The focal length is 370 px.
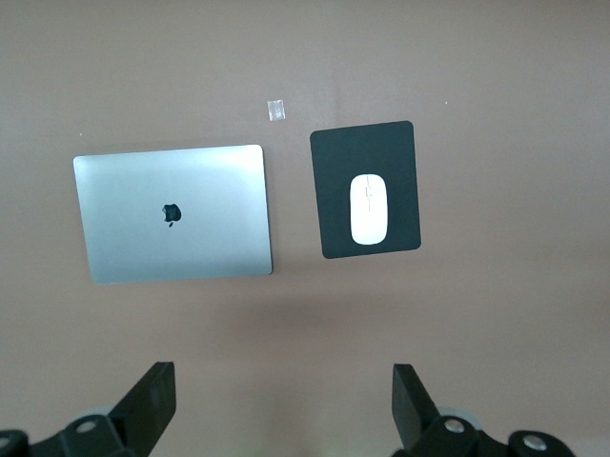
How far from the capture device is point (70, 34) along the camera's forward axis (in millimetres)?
557

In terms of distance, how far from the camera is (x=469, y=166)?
0.584 m

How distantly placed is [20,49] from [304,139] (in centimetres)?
45.4

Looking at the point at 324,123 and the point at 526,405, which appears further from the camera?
the point at 526,405

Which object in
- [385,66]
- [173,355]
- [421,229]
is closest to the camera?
[385,66]

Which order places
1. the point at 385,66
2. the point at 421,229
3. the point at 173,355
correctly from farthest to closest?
the point at 173,355, the point at 421,229, the point at 385,66

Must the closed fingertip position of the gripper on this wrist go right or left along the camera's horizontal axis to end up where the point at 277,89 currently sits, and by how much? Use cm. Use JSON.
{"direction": "left", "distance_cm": 3.6}

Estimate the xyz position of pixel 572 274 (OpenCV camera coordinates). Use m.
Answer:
(0.442, 0.070, 0.612)

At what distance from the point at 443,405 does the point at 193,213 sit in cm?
54.7

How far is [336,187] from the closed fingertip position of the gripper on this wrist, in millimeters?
451

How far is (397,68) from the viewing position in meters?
0.560

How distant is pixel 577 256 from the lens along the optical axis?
0.607 meters

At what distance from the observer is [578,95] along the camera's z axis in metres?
0.565

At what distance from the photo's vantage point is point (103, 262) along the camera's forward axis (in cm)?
60.8

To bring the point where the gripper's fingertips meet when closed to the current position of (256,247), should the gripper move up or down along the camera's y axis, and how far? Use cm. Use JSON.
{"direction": "up", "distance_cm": 3.9}

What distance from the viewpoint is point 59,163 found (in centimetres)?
58.9

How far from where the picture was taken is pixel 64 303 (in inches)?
24.73

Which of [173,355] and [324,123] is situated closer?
[324,123]

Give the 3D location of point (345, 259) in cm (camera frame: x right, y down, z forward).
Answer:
(6.2, 4.4, 61.1)

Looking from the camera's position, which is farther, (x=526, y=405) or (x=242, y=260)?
(x=526, y=405)

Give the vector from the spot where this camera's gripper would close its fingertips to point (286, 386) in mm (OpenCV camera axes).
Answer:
(-28, 209, 486)

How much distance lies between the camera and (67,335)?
25.12 inches

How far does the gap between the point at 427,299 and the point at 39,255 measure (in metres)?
0.656

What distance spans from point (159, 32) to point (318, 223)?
1.244 ft

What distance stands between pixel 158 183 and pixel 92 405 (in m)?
0.425

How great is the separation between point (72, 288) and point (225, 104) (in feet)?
1.329

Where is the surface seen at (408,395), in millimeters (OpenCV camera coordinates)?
(33, 54, 122)
